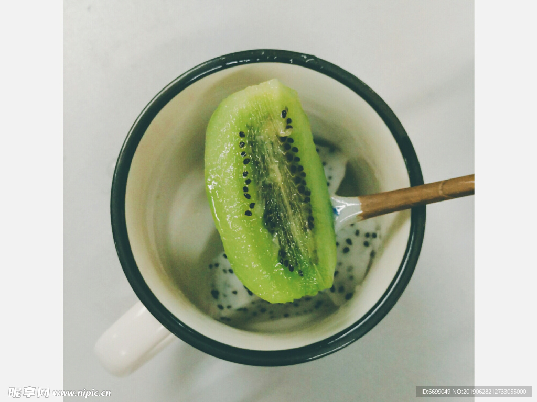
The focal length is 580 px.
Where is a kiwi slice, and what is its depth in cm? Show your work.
Location: (269, 193)
Endpoints: (248, 87), (292, 299)
Size in the image = sqrt((292 - 248)^2 + (299 - 87)^2) = 217 px
True size: about 5.9 cm
Distance from the camera = focal length * true size / size in the image = 580 * 5.9 / 217 = 15.8 cm
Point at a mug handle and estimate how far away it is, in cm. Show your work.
Location: (131, 341)
Endpoints: (101, 363), (158, 321)
Size in the image = sqrt((158 - 101)^2 + (363 - 321)^2) = 71 px
True size: about 1.9 cm
Distance from the camera = focal length * true size / size in the image = 580 * 1.9 / 71 = 15.5 cm
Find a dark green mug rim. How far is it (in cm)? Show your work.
Location: (203, 338)
Endpoints: (209, 60), (317, 358)
Size in the image = sqrt((317 - 209)^2 + (358 - 60)^2) = 317 px
True size: about 8.3 cm
Distance from the camera = focal length * true size / size in the image = 580 * 8.3 / 317 = 15.2 cm
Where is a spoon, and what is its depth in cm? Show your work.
Location: (398, 199)
Endpoints: (334, 213), (473, 183)
Size in the image = sqrt((473 - 334)^2 + (213 - 183)^2) = 142 px
True size: about 3.8 cm
Distance from the camera = focal length * true size / size in the image = 580 * 3.8 / 142 = 15.5 cm
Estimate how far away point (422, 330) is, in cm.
19.8
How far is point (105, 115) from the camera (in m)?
0.201
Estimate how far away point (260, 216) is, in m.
0.159
